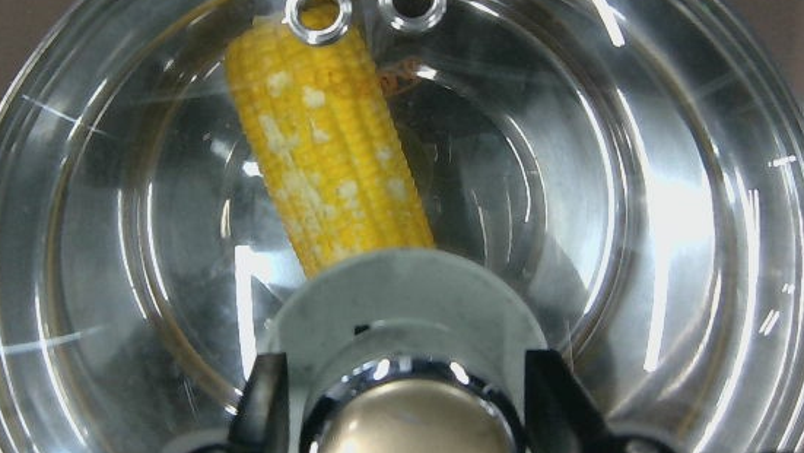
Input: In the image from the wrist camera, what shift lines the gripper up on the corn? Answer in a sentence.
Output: You point straight at the corn after moving 2.5 centimeters to the left and 6.0 centimeters up.
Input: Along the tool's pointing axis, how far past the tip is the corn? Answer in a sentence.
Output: Along the tool axis, the corn sits beyond the tool tip by 6.7 centimeters.
